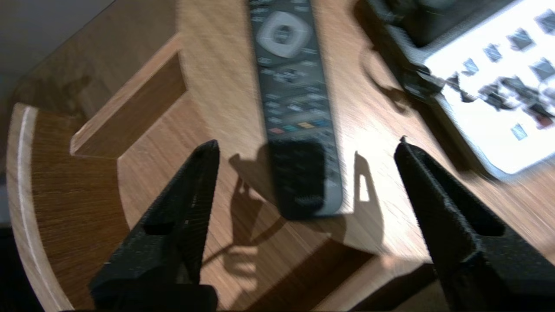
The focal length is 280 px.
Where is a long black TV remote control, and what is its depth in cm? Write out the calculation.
Location: (293, 92)
Opposite edges: (263, 112), (328, 102)
Size in pixels = sqrt((328 - 263)^2 + (112 - 102)^2) = 66 px
Physical size ≈ 4.6 cm
Depth = focal length * physical size / size in pixels = 280 * 4.6 / 66 = 19.5 cm
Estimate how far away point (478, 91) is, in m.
0.167
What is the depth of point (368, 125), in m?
0.206
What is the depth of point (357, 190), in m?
0.202
